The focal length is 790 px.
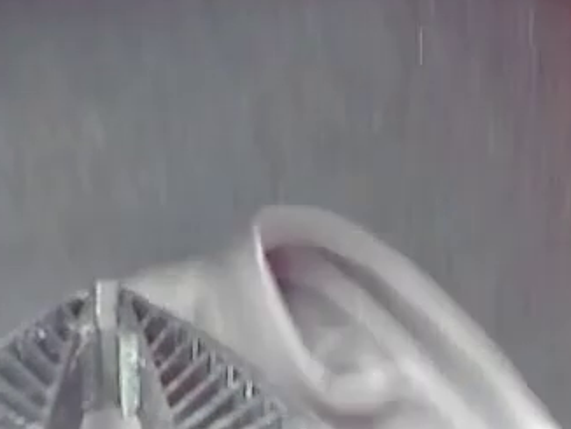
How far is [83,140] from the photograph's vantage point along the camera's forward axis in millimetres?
165

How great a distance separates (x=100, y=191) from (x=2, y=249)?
0.024 m

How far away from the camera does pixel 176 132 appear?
0.551 feet

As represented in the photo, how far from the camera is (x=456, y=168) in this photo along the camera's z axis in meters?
0.175

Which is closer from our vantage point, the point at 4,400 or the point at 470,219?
the point at 4,400

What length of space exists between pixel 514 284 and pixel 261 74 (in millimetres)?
69

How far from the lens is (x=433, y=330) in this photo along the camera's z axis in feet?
0.525

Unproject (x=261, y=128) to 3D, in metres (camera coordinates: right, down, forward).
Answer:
(-0.005, -0.018, 0.170)

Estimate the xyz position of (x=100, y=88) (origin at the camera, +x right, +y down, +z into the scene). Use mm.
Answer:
(-39, -27, 167)

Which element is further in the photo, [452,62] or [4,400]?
[452,62]

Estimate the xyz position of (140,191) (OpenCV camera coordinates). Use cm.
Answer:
(-3.0, -0.5, 16.5)

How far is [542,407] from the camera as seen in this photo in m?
0.172

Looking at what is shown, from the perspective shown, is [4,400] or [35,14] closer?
[4,400]

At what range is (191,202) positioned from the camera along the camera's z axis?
166 millimetres

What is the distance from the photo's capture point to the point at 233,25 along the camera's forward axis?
172mm

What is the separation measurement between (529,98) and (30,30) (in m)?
0.108

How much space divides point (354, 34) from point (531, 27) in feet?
0.126

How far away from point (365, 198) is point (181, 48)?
0.051 metres

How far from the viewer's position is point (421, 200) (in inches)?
6.81

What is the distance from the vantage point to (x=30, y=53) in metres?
0.166

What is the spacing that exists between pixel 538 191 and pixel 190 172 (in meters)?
0.074
